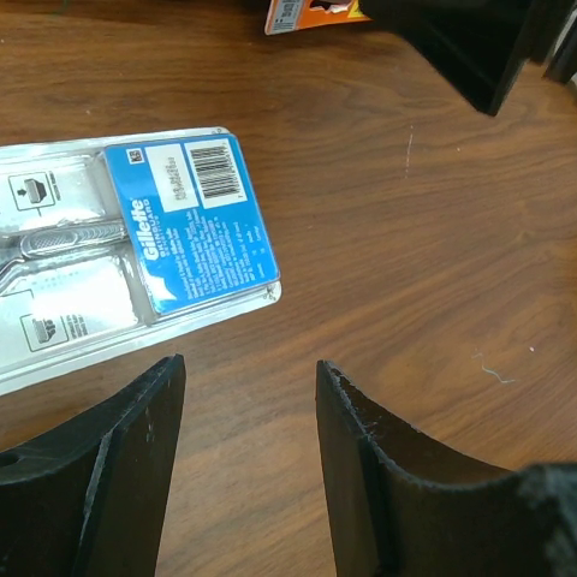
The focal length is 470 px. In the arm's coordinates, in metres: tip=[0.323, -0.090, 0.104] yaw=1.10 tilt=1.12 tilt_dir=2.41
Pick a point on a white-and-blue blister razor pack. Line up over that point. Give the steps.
White-and-blue blister razor pack: pixel (41, 261)
Going straight down, the gripper lands at: (164, 377)
Gap right in the picture ≈ -0.060 m
Gap up in the picture ≈ 0.048 m
Picture right, in the arm's axes = (cos(yaw), sin(yaw)) = (cos(1.10), sin(1.10)) = (0.454, 0.891)
Picture up, in the arm's axes = (-sin(yaw), cos(yaw)) = (-0.891, 0.454)
Move = gap right × picture right + gap up × picture up = -0.060 × (0.454, 0.891) + 0.048 × (-0.891, 0.454) = (-0.070, -0.032) m
New position = tip + move = (0.323, -0.090) + (-0.070, -0.032) = (0.253, -0.122) m
Distance to move = √((-0.070)² + (-0.032)²) = 0.077 m
Lined up before the move (within 0.02 m)? 0.077 ≥ 0.02, so no
